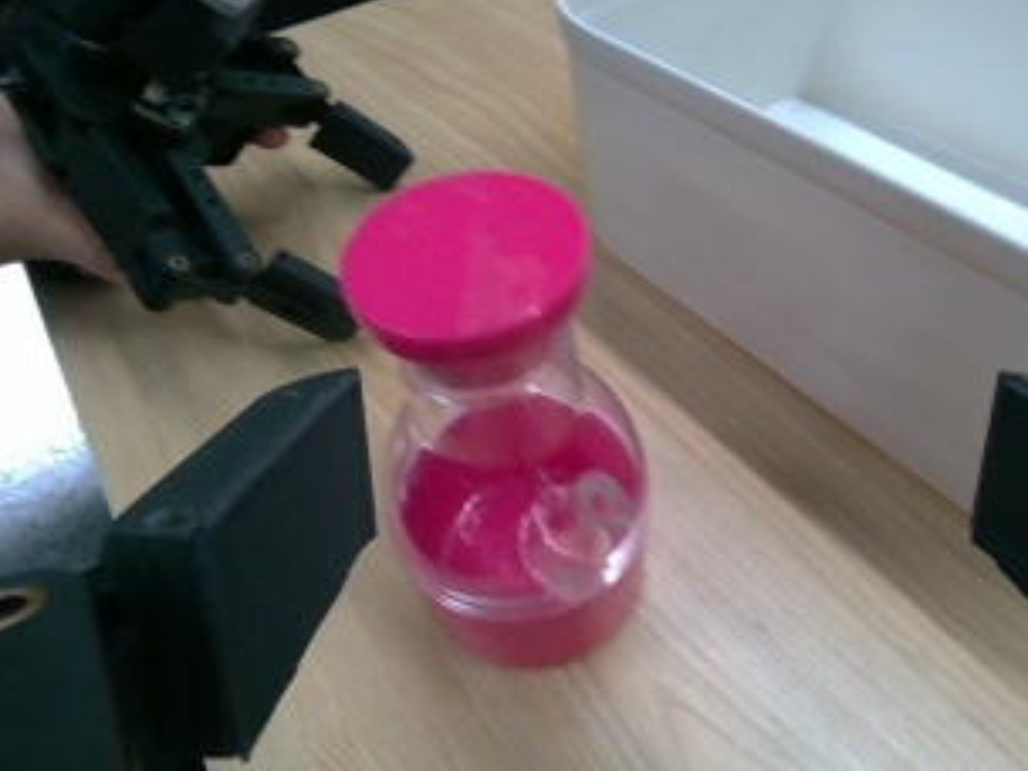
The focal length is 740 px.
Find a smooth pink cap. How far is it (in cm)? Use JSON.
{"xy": [468, 255], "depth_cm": 12.5}
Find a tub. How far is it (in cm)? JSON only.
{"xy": [955, 170], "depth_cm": 32.9}
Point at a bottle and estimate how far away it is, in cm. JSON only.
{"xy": [515, 454], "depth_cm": 14.4}
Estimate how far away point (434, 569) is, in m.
0.162
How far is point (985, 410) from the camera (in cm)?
18.8
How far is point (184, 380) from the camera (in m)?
0.263
